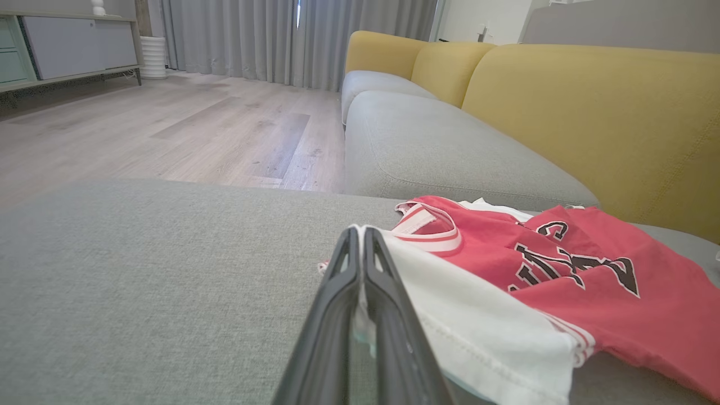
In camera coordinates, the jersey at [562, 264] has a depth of 23.2 cm.
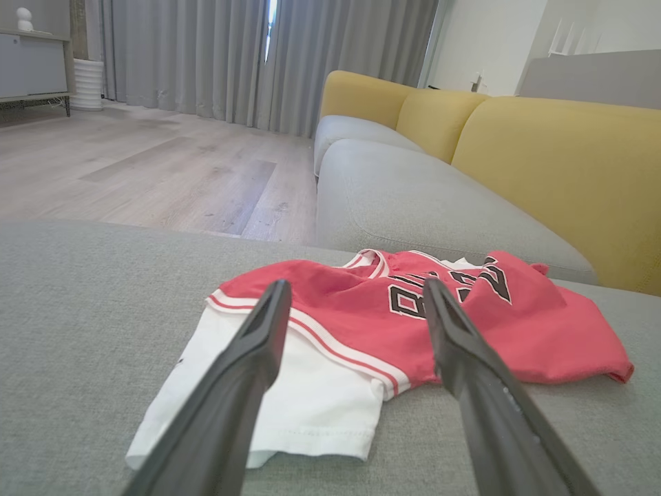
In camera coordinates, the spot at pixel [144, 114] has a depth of 298.1 cm.
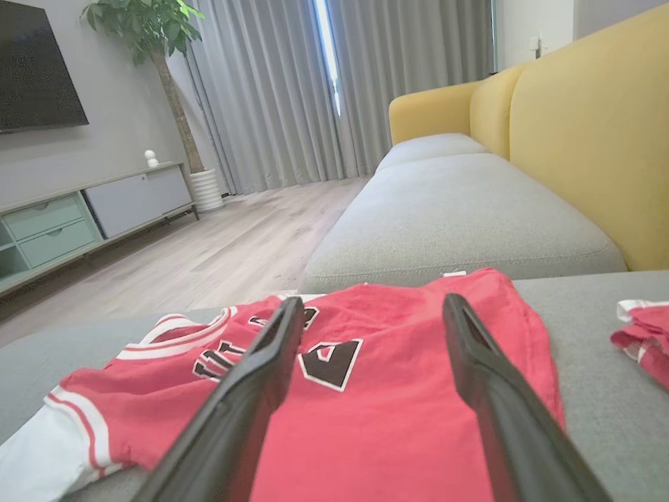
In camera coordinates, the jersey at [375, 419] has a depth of 22.0 cm.
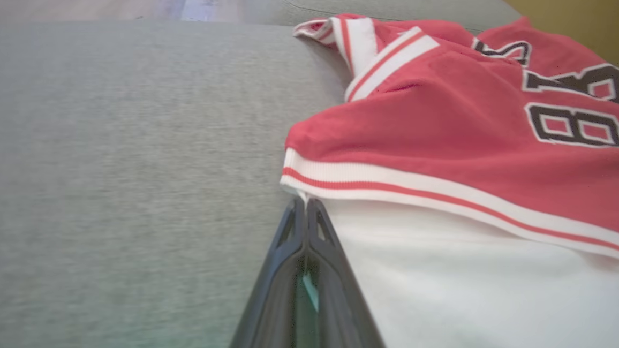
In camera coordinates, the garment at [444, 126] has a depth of 12.9 cm.
